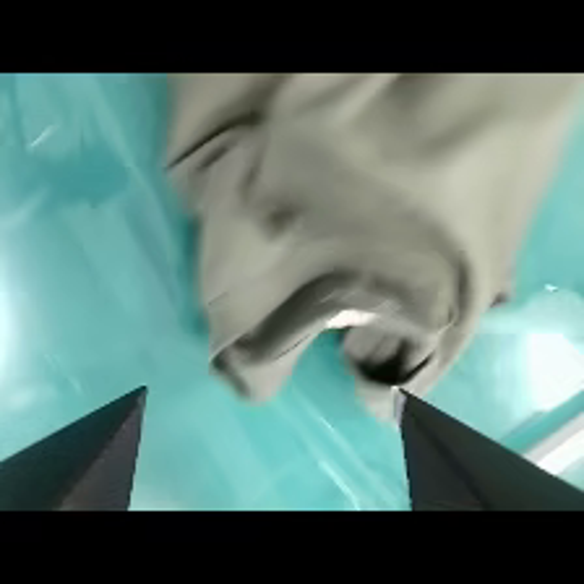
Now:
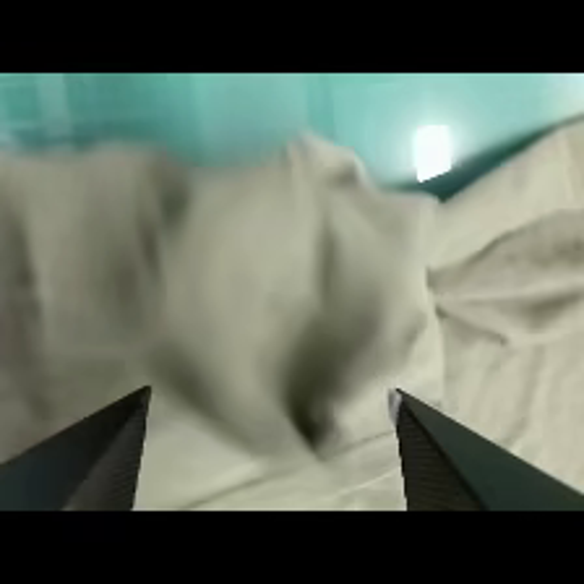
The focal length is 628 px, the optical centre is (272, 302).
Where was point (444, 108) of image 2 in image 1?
out of view
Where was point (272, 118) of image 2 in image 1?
out of view
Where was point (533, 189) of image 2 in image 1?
out of view
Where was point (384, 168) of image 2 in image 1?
out of view
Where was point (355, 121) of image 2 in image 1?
out of view
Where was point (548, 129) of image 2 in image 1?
out of view
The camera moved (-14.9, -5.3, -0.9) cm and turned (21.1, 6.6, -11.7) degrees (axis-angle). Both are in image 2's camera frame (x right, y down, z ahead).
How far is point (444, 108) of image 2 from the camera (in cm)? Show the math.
Same point in image 1: out of view, so can't triangulate
Estimated depth ≈ 29.8 cm
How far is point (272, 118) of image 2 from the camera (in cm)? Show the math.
Same point in image 1: out of view, so can't triangulate
Estimated depth ≈ 26.2 cm
